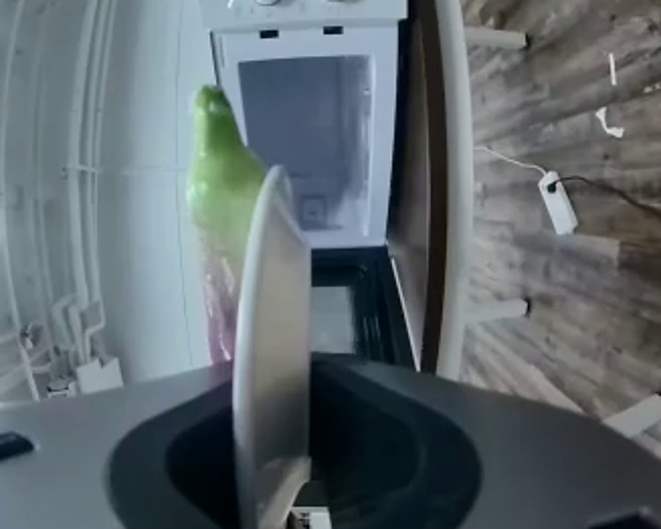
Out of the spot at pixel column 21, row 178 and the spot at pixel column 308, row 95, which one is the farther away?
spot at pixel column 21, row 178
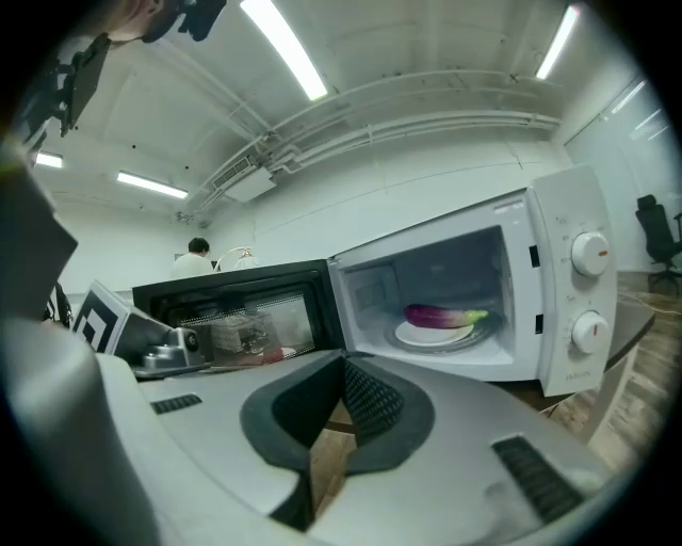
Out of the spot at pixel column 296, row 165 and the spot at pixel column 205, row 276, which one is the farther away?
spot at pixel column 296, row 165
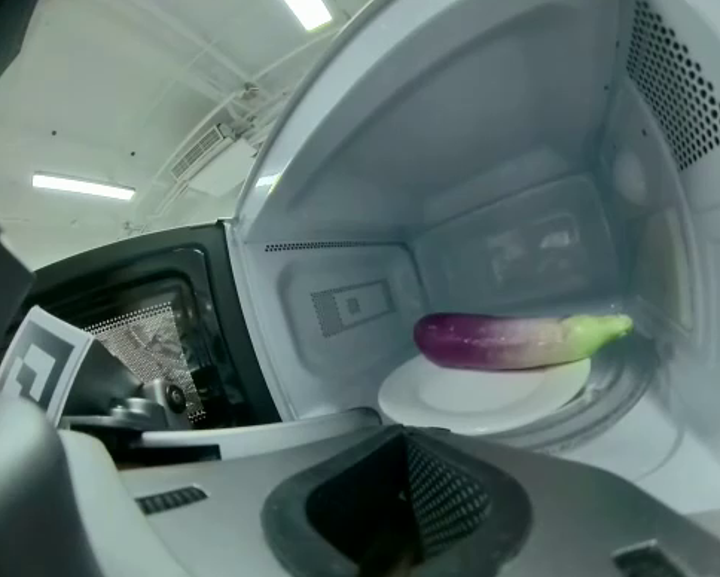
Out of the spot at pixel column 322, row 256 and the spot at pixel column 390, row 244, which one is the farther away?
spot at pixel column 390, row 244
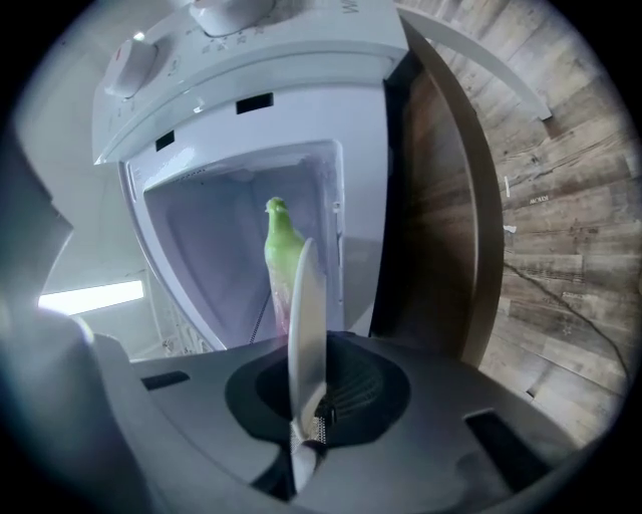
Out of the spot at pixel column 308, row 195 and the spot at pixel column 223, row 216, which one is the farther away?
spot at pixel column 308, row 195
